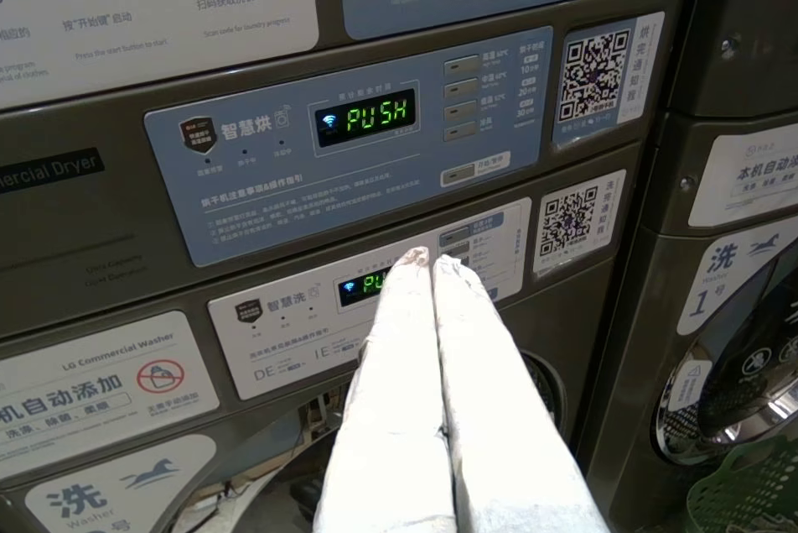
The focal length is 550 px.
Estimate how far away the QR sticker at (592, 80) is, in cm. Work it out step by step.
Physical size: about 6.1 cm
Endpoints: (589, 115), (598, 35)
Apparent size = sqrt((598 - 589)^2 + (115 - 35)^2) = 81 px
Distance = focal length * physical size / apparent size = 550 * 6.1 / 81 = 41.4 cm
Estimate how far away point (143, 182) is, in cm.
32.2
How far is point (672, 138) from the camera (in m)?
0.555
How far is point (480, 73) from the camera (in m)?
0.377
